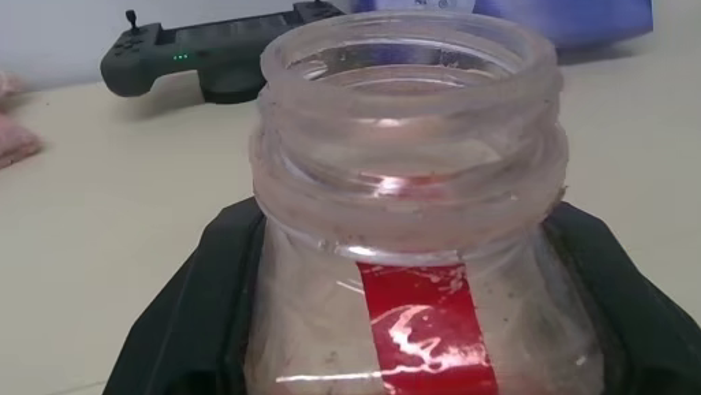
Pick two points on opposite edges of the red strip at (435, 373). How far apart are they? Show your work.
True size ≈ 1.2 cm
Opposite edges: (384, 383), (491, 363)
Size in the image = √((491 − 384)² + (383 − 363)²) = 109 px
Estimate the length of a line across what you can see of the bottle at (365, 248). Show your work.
True size ≈ 3.7 cm
Opposite edges: (264, 248), (550, 248)
Size in the image = 550 − 264 = 286 px
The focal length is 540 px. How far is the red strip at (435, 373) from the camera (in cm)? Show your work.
Distance from the camera = focal length × true size ÷ size in the image = 540 × 1.2 ÷ 109 = 5.9 cm
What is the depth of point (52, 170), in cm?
37.9
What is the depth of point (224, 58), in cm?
43.0
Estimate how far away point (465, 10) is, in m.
0.41
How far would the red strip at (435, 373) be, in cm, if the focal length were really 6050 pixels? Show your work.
Distance from the camera = focal length × true size ÷ size in the image = 6050 × 1.2 ÷ 109 = 66.6 cm
